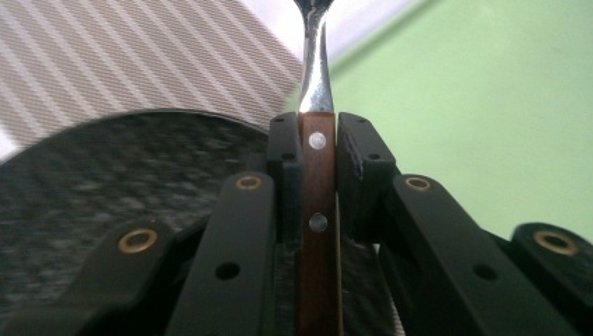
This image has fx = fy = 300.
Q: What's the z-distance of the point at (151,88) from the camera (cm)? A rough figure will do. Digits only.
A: 18
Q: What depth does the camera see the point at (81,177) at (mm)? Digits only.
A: 142
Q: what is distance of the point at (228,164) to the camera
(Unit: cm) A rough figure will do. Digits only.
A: 16
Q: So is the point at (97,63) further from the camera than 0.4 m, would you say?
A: No.
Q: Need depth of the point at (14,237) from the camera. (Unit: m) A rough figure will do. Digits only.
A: 0.14
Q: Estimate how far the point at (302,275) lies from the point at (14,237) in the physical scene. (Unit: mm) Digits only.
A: 135
